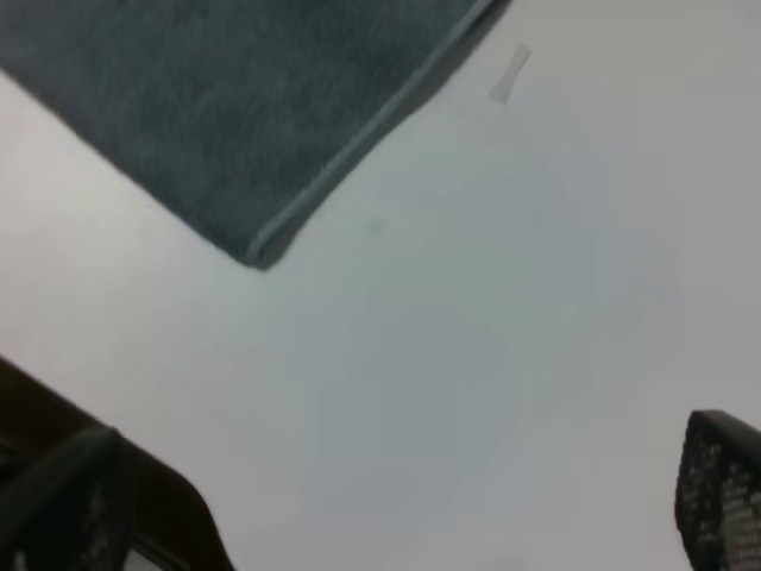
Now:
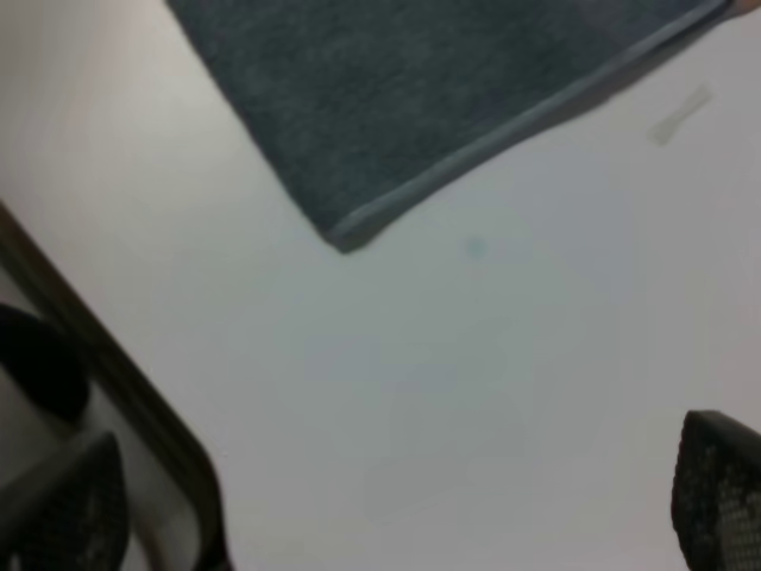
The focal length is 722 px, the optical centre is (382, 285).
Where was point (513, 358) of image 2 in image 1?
[439, 313]
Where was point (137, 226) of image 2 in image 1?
[74, 302]
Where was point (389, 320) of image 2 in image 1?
[322, 314]
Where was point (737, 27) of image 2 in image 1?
out of view
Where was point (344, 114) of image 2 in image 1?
[229, 154]
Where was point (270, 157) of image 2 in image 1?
[176, 208]
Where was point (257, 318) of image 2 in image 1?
[205, 348]
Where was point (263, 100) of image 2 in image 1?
[155, 163]
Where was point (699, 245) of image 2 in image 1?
[564, 173]
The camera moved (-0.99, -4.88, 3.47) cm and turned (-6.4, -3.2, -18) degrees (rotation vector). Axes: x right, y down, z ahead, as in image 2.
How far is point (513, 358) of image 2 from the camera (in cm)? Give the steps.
In image 1: (439, 313)
Lens distortion: small
Without the rotation = (439, 313) rotated by (6.4, 3.2, 18) degrees = (480, 256)
Disparity in y = 256 - 358 = -102 px
Pixels from centre = 256 - 285 = -29 px
Depth = (focal length * move down - pixels from centre * move ahead) / disparity = (722 * (-4.88) - (-29) * 3.47) / (-102) = (-3523.36 - (-100.63)) / (-102) = -3422.73 / (-102) = 33.6 cm
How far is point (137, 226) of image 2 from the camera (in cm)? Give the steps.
In image 1: (74, 302)
Lens distortion: small
Without the rotation = (74, 302) rotated by (6.4, 3.2, 18) degrees = (139, 134)
Disparity in y = 134 - 226 = -92 px
Pixels from centre = 134 - 285 = -151 px
Depth = (focal length * move down - pixels from centre * move ahead) / disparity = (722 * (-4.88) - (-151) * 3.47) / (-92) = (-3523.36 - (-523.97)) / (-92) = -2999.39 / (-92) = 32.6 cm
